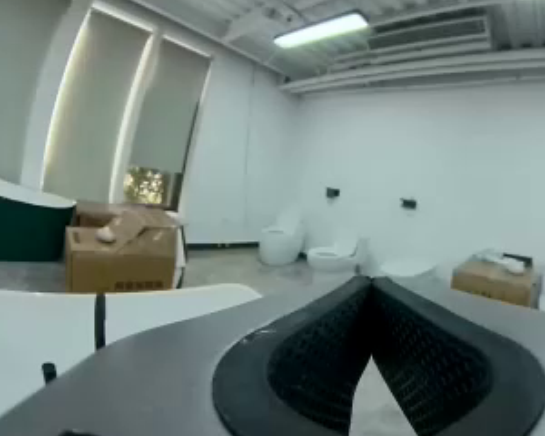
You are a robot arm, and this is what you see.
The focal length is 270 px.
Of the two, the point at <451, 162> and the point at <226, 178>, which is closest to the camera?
The point at <451, 162>

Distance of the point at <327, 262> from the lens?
2.76 m

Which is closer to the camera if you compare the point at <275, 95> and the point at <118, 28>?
The point at <118, 28>

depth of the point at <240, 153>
3.85 m

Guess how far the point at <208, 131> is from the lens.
3.55 m

